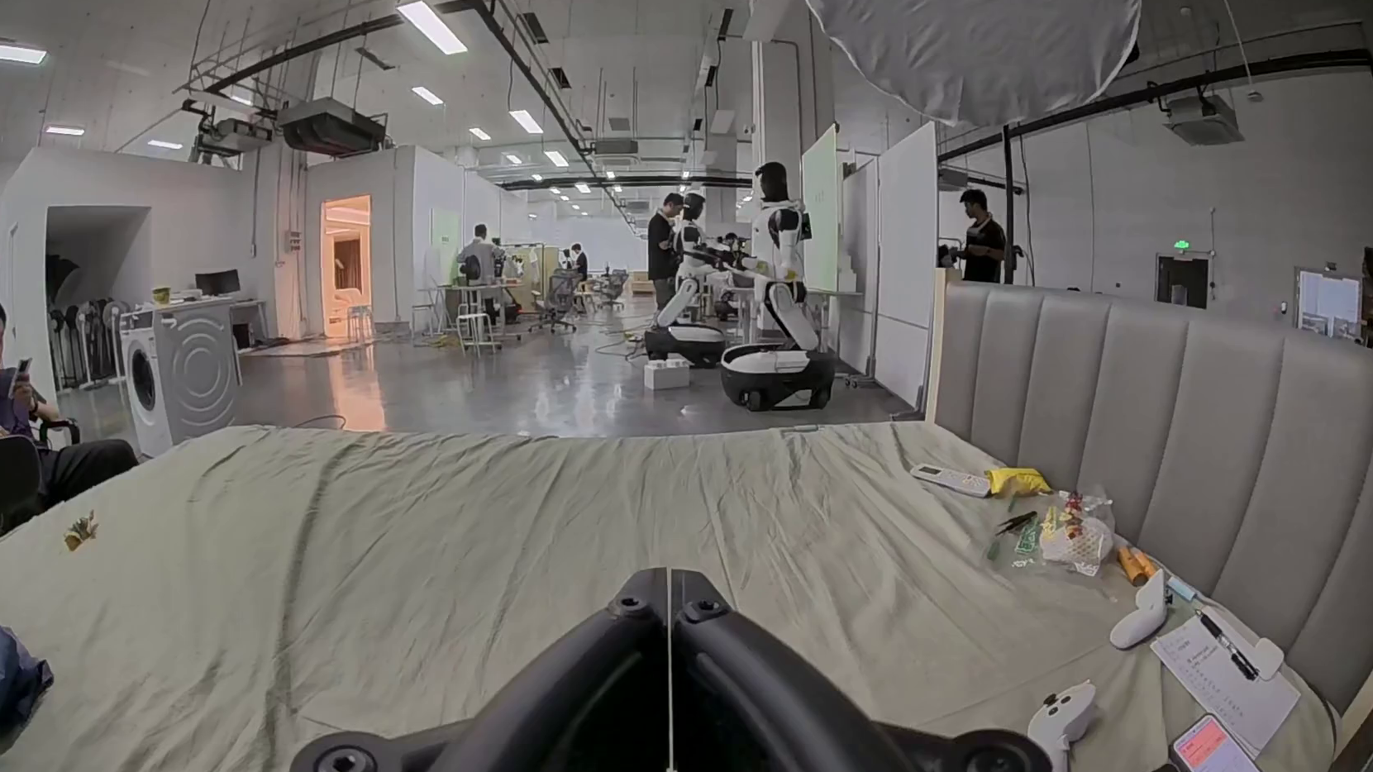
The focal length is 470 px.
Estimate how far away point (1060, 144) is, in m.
4.596
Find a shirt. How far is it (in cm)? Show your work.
Pixel: (659, 261)
Edges: (664, 216), (664, 278)
Size in the image = 278 - 216 = 62 px
Real size ≈ 63.2 cm
Distance = focal length · real size / size in the image = 470 · 63.2 / 62 = 479.1 cm
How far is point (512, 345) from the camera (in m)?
5.505
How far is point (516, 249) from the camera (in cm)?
666.9
